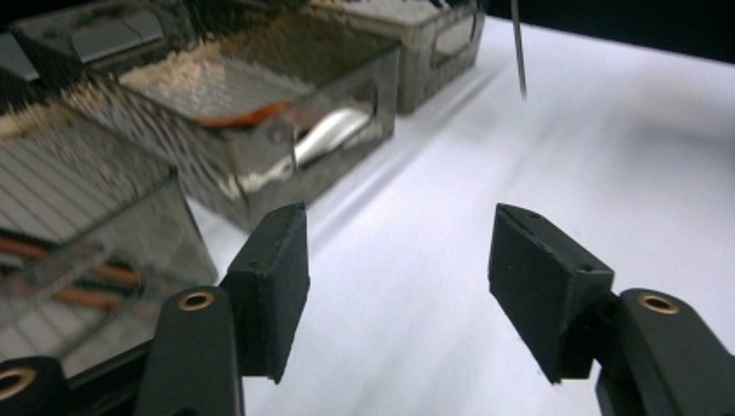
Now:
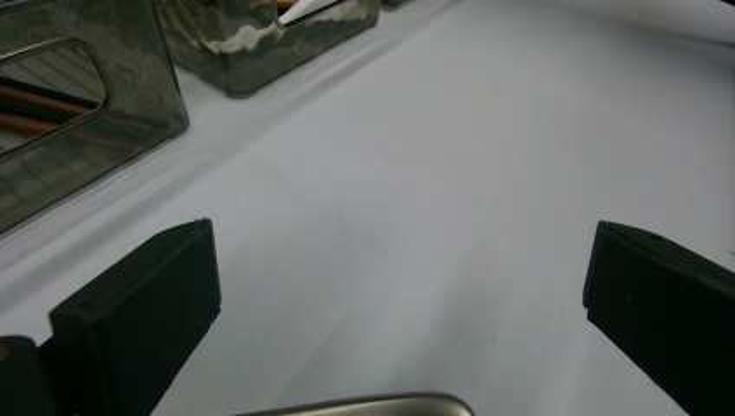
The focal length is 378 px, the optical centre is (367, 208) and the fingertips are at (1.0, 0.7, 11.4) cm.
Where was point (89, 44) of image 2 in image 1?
[127, 251]
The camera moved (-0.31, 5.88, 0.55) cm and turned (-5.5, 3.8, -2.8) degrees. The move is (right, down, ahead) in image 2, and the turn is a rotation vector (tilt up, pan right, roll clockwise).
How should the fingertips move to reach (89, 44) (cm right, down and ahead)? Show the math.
Match in image 1: (127, 251)
Lens distortion: small
Corrected for the turn = (127, 251) rotated by (5.5, -3.8, 2.8) degrees = (91, 203)
Parallax in y = 203 − 44 = 159 px
Pixels from centre = 203 − 208 = -5 px
Depth = (focal length × move down − pixels from centre × move ahead) / parallax = (378 × 5.88 − (-5) × 0.55) / 159 = (2222.64 − (-2.75)) / 159 = 2225.39 / 159 = 14.0 cm
Right of the camera ≈ -10.4 cm
Down from the camera ≈ -6.2 cm
Offset = (right, down, depth) − fingertips = (-10.4, -6.2, 14.0) − (1.0, 0.7, 11.4) = (-11.4, -6.9, 2.6) cm
If I closed now, would that point be between the fingertips? no
